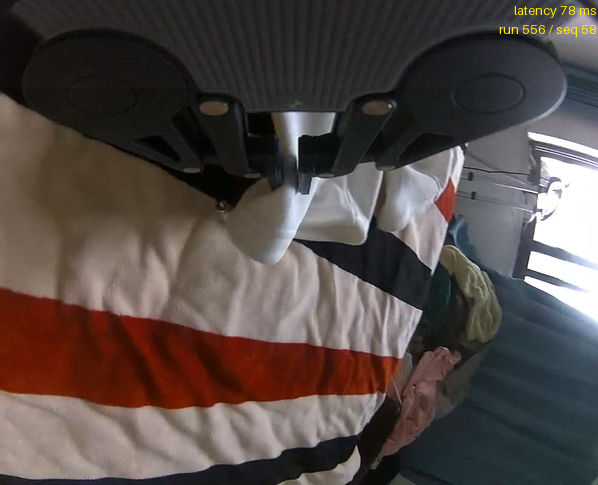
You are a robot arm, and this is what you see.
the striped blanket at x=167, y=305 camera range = 0.197 meters
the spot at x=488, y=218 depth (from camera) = 1.348 meters
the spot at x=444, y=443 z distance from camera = 1.179 meters
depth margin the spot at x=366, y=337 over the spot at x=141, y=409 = 0.243 meters
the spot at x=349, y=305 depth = 0.377 meters
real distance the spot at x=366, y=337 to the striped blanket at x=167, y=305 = 0.334 meters
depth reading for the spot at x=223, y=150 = 0.076 meters
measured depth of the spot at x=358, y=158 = 0.081 meters
